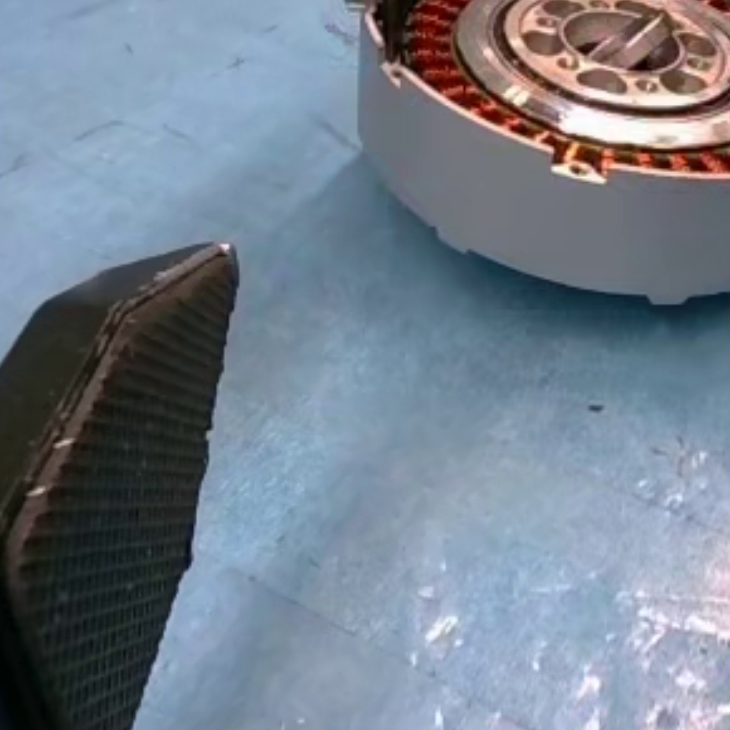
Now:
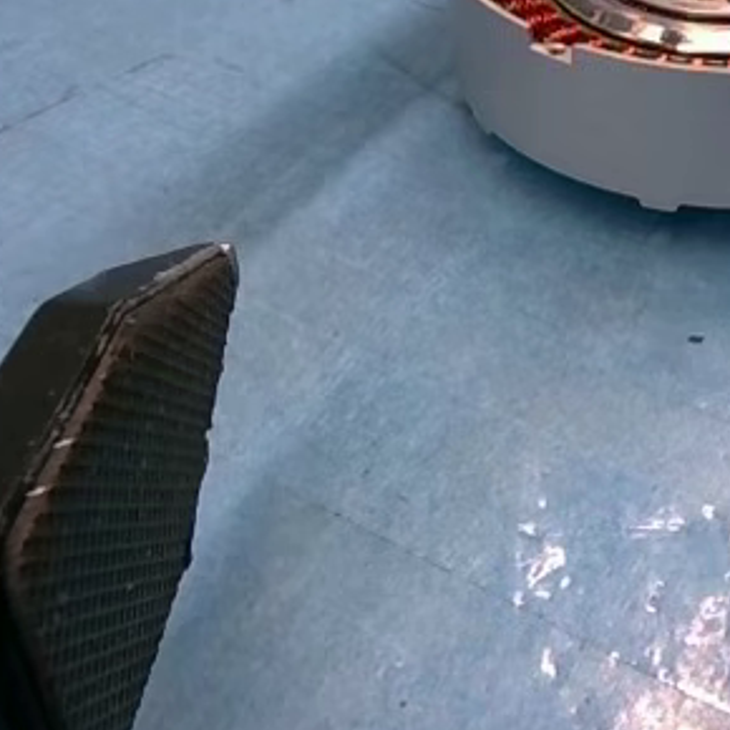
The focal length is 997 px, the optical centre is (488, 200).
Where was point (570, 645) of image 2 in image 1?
[458, 702]
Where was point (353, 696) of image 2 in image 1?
out of view
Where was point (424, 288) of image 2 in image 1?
[345, 358]
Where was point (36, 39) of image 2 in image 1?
out of view
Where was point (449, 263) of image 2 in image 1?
[371, 333]
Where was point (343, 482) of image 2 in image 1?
[259, 547]
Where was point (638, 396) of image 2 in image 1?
[537, 464]
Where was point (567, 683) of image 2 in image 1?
out of view
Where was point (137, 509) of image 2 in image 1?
on the gripper
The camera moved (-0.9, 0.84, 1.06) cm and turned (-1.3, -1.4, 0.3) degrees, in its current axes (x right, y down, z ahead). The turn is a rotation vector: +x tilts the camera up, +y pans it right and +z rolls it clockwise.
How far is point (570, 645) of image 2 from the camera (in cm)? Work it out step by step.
In image 1: (458, 702)
Lens distortion: small
Corrected for the turn = (458, 702) rotated by (1.3, 1.4, -0.3) degrees = (485, 674)
Shift in x = 485 - 570 = -85 px
Pixels from centre = 485 - 488 = -3 px
Depth = (focal length * move right - pixels from centre * move ahead) / shift = (997 * (-0.9) - (-3) * 1.06) / (-85) = (-897.3 - (-3.18)) / (-85) = -894.12 / (-85) = 10.5 cm
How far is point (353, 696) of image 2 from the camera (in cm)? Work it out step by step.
In image 1: out of view, so can't triangulate
Depth ≈ 10.0 cm
